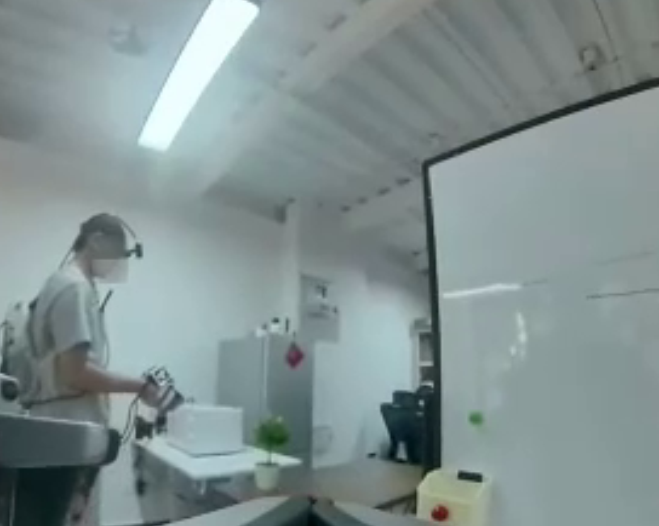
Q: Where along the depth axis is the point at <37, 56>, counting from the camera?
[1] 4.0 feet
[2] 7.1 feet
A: 2
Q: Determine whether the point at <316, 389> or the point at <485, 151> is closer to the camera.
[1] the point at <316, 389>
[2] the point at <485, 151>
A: 2
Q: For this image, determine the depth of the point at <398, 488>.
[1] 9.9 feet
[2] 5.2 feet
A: 2
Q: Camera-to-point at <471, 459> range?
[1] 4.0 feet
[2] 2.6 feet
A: 2
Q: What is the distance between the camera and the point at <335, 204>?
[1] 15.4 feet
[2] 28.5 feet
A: 1
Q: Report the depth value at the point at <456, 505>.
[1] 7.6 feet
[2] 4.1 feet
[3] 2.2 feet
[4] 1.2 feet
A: 3
